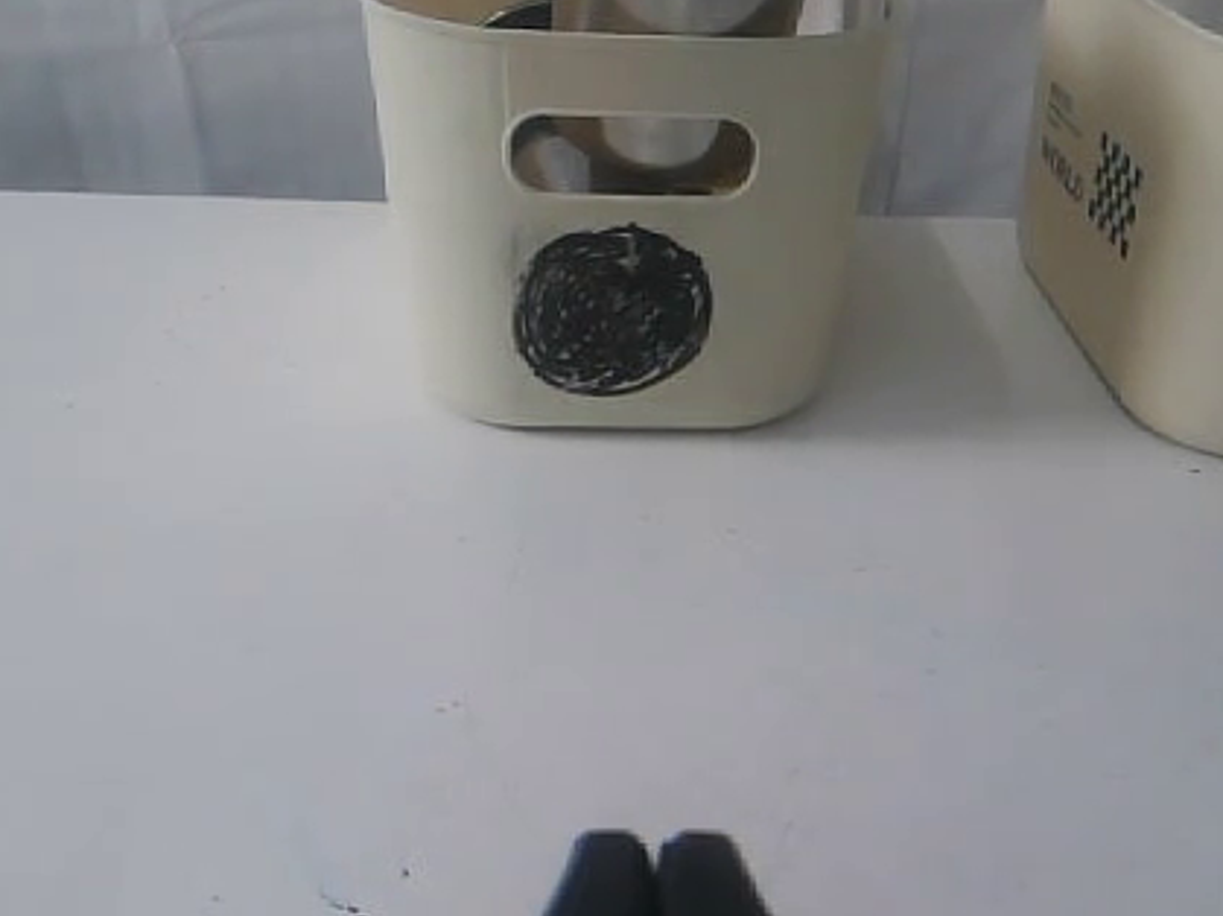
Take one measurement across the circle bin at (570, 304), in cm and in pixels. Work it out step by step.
Real size ~ 15.7 cm
Edges: (386, 173), (865, 173)
Size in pixels = 865 - 386 = 479 px
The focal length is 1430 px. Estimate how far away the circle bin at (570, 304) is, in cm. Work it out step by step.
Distance from the camera = focal length * real size / size in pixels = 1430 * 15.7 / 479 = 46.9 cm
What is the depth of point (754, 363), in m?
0.499
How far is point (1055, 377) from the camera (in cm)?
56.6
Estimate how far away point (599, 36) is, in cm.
42.0
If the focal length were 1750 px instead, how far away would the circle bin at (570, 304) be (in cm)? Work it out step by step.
Distance from the camera = focal length * real size / size in pixels = 1750 * 15.7 / 479 = 57.4 cm
